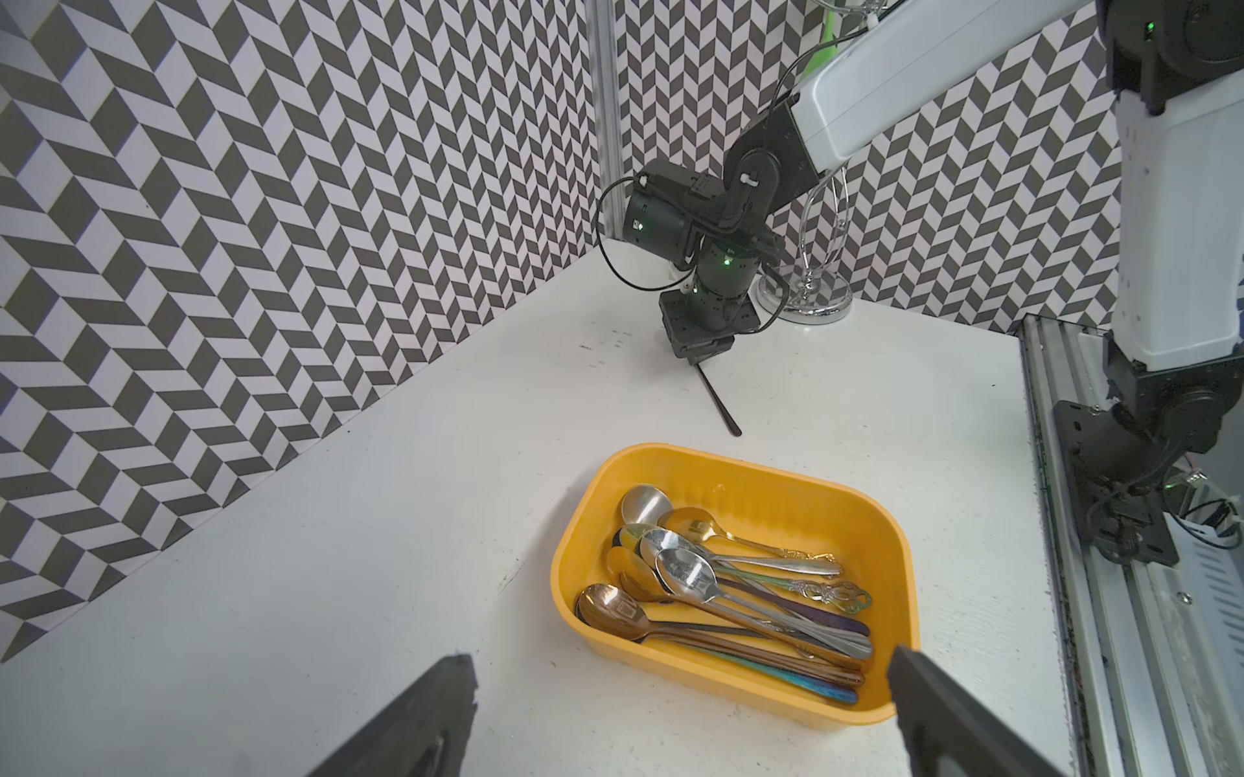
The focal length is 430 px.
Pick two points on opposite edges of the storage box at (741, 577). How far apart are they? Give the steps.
Physical size: about 24.1 cm
Endpoints: (570, 521), (918, 636)
Size in pixels = sqrt((918 - 570)^2 + (636 - 521)^2) = 367 px
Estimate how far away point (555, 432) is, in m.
0.47
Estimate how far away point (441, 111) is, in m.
0.51
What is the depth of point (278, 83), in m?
0.38
